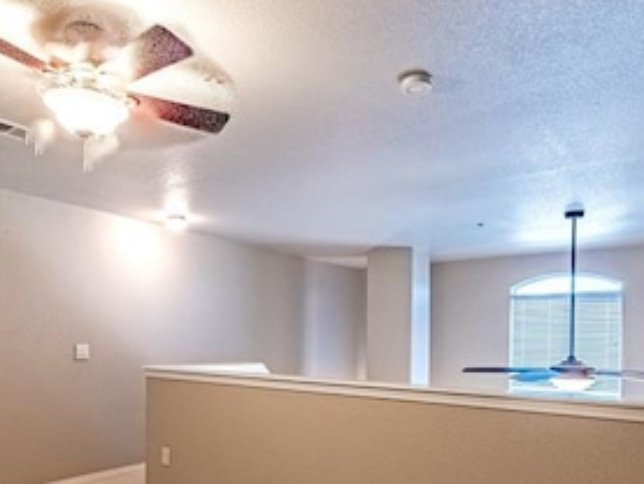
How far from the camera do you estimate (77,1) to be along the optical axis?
1.78 meters

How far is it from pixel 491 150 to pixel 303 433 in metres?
1.92

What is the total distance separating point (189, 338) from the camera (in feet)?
17.7

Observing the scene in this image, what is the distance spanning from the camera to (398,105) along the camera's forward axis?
2704mm

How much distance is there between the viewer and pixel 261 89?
8.12 ft

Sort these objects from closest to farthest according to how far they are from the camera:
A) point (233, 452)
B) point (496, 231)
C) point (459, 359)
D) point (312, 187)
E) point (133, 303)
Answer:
point (233, 452) < point (312, 187) < point (133, 303) < point (496, 231) < point (459, 359)

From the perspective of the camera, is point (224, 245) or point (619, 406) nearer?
point (619, 406)

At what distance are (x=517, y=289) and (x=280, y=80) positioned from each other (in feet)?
18.7

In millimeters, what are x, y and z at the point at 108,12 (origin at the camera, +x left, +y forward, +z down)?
(725, 1856, -732)

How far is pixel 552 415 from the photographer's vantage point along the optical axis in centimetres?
238

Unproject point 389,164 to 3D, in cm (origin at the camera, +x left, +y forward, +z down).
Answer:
(-37, 351, -43)

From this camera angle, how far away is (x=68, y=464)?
3947 mm

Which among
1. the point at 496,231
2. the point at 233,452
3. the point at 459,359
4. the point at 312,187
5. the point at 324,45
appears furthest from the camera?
the point at 459,359

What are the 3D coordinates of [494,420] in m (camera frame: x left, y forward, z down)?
(-0.76, 2.49, 0.83)

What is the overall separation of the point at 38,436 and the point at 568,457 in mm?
3629

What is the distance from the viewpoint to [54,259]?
13.5ft

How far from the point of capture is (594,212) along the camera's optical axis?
4.90 m

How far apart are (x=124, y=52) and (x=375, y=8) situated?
0.84 meters

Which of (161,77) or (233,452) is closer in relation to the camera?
(161,77)

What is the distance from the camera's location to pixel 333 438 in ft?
9.51

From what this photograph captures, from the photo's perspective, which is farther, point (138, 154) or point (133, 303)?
point (133, 303)

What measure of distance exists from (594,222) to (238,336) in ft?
11.9

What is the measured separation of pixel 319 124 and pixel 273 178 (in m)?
0.92
